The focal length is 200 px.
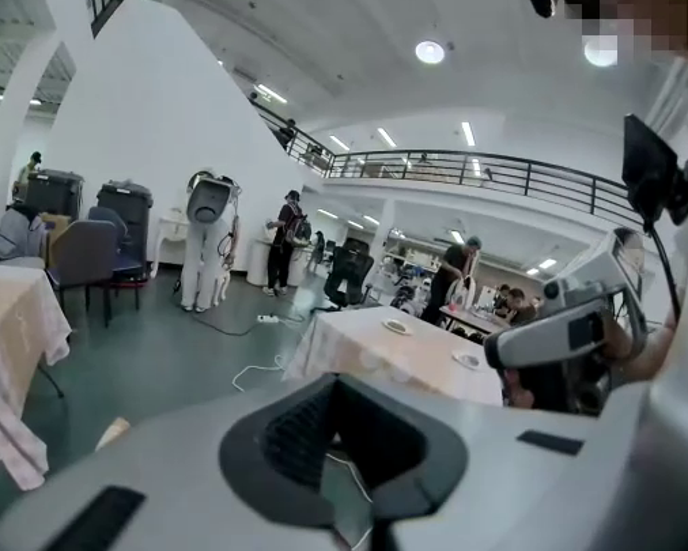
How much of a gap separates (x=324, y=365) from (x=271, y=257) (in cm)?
261.2

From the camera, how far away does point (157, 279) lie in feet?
6.459

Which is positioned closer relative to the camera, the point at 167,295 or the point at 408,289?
the point at 167,295

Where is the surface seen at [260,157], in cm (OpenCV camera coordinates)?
(-131.2, -187.7, 283.7)

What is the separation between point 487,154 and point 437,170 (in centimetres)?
103.7

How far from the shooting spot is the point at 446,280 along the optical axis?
2.385 meters

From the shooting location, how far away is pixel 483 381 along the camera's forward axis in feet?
1.860

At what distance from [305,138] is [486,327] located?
5662mm

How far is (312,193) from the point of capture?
5.611 metres

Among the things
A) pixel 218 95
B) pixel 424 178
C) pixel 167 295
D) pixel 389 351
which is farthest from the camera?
pixel 424 178

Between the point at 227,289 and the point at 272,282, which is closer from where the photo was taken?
the point at 227,289

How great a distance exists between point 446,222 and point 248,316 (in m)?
4.293

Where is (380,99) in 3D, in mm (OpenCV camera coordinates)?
(884, -4152, 3954)

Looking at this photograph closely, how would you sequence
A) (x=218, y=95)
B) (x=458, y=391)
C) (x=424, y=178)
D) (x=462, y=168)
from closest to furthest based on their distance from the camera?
(x=458, y=391) < (x=218, y=95) < (x=462, y=168) < (x=424, y=178)

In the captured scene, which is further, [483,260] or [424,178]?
[483,260]

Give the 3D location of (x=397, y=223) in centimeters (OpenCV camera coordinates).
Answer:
(133.2, -127.9, 492.5)

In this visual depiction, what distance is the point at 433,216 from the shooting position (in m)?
4.265

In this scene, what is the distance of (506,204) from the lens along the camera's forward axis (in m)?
2.814

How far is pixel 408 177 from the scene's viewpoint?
4175mm

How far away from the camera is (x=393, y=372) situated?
22.55 inches

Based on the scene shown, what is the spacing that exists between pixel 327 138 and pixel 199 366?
21.176 feet

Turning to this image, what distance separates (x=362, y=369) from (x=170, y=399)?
1055 millimetres

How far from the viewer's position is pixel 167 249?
218.7cm
